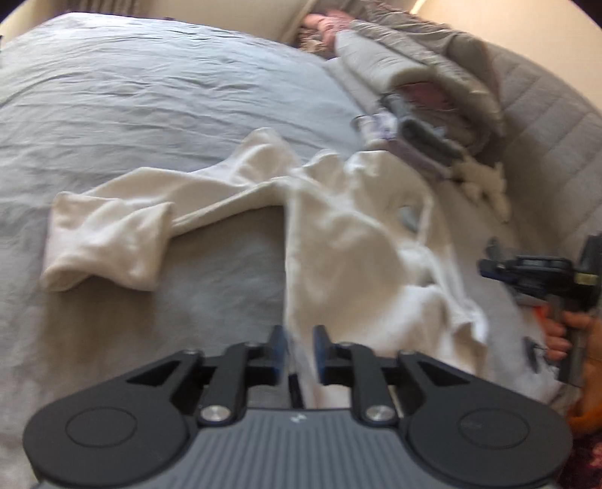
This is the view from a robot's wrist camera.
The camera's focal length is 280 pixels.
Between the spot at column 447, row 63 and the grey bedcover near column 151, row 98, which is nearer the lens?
the grey bedcover near column 151, row 98
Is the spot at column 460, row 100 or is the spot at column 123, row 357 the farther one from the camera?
the spot at column 460, row 100
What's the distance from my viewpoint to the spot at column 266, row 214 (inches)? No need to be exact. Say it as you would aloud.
twelve inches
